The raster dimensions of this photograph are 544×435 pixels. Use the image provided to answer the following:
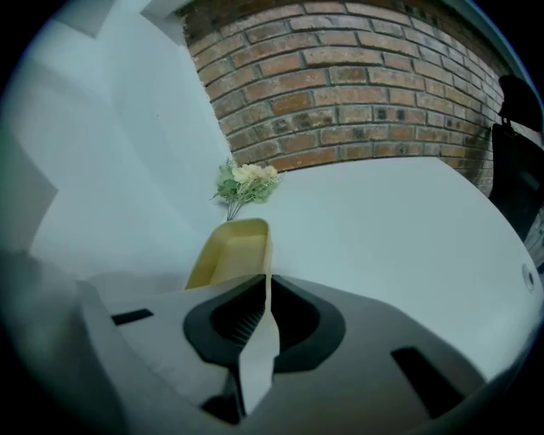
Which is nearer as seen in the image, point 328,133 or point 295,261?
point 295,261

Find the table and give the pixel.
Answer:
(399,222)

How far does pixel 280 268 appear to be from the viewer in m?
0.19

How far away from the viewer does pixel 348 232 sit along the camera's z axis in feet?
0.66

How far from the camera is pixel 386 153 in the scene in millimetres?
332

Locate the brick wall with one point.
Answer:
(340,94)

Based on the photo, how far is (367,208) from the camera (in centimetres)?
22.5

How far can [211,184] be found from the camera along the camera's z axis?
34.5 centimetres

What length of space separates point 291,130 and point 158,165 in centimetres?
38.6

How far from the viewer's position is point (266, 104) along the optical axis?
0.995 feet

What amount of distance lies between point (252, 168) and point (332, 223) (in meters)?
0.23

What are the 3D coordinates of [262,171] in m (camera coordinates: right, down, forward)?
(-0.027, -0.117, 0.330)

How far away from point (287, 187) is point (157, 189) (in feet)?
1.22

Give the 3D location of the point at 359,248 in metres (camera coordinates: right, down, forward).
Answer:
(0.137, 0.052, 0.175)

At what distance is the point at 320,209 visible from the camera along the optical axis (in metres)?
0.26

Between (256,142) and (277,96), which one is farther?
(256,142)

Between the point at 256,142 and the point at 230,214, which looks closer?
the point at 230,214

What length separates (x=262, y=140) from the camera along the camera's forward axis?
0.38 meters

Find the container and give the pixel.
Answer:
[231,251]

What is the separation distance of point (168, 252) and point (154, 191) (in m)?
0.18
